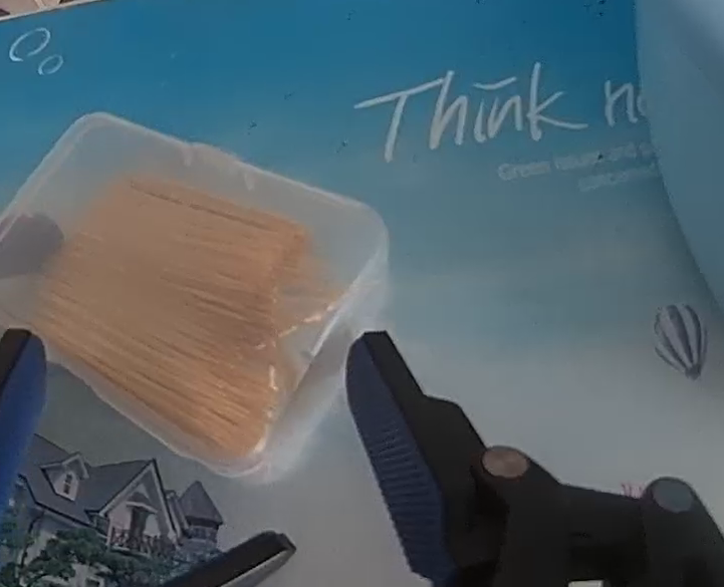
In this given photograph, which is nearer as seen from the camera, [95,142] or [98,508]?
[98,508]

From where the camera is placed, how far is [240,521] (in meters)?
0.132

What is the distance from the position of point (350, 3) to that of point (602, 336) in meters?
0.138

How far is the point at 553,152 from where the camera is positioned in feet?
0.544

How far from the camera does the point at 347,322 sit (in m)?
0.141

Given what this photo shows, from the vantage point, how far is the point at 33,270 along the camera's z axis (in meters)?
0.148

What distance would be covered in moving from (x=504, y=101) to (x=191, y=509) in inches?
5.45

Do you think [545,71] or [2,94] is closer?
[545,71]

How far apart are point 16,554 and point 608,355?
151mm

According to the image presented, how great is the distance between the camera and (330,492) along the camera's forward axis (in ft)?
0.438

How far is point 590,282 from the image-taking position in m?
0.149

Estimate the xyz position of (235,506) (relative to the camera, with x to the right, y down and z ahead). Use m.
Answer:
(-0.026, 0.049, 0.133)

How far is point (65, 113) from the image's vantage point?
0.624ft

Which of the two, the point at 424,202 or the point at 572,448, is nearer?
the point at 572,448

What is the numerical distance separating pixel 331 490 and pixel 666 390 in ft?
0.267

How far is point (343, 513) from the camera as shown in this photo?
132 mm

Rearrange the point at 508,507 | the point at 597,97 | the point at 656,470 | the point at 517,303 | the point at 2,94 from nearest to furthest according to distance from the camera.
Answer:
the point at 508,507 < the point at 656,470 < the point at 517,303 < the point at 597,97 < the point at 2,94

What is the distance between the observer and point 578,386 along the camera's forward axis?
13.9 centimetres

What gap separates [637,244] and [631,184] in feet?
0.060

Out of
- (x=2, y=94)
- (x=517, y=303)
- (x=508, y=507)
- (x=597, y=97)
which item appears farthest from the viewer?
(x=2, y=94)

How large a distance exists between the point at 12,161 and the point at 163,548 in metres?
0.141

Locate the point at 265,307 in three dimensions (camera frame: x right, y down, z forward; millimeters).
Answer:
(-22, 3, 139)

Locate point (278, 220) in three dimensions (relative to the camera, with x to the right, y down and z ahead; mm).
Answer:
(-20, -17, 144)
